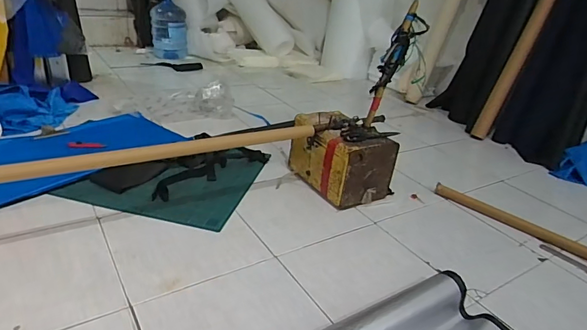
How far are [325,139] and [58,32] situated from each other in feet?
4.579

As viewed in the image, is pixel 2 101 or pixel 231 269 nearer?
pixel 231 269

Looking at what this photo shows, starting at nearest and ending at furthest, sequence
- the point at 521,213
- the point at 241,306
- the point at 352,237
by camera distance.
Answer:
the point at 241,306, the point at 352,237, the point at 521,213

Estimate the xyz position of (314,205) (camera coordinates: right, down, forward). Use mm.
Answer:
(70, 136, 1344)

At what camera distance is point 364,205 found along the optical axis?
4.512ft

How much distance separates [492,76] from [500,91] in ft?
0.357

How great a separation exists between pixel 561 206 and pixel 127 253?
5.271 feet

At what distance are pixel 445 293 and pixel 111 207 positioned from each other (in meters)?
0.999

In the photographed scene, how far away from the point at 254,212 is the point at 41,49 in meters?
1.303

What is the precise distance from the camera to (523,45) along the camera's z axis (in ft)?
5.470

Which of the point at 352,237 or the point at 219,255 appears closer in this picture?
the point at 219,255

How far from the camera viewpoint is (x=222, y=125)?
1.942 m

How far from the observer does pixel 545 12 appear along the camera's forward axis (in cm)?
158.7

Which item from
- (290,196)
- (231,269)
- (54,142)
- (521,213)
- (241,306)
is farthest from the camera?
(521,213)

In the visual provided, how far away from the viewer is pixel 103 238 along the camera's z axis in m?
1.111

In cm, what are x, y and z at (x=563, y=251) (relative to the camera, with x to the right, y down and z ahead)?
(87.6, 28.1, 128.8)

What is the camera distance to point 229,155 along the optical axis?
1604 mm

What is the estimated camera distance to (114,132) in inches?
66.97

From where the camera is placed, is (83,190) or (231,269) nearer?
(231,269)

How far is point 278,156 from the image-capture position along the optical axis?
1.686 metres

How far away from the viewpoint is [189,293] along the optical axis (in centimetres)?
98.1

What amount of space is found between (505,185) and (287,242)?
104.6cm

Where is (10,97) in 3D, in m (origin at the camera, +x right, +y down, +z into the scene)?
(-1.153, -0.276, 1.617)
